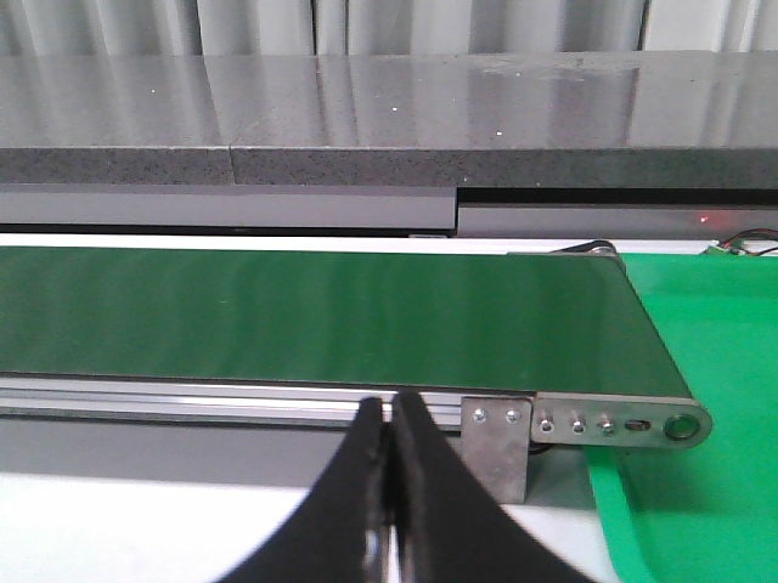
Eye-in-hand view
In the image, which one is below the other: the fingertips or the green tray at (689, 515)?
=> the green tray at (689, 515)
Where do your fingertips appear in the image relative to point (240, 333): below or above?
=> below
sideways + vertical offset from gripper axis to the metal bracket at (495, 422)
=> right 1.9 in and down 3.6 in
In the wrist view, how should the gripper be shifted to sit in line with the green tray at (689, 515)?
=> right 5.7 in and down 5.5 in
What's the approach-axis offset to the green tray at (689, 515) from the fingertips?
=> 5.2 in
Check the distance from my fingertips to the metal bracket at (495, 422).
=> 6.9 in
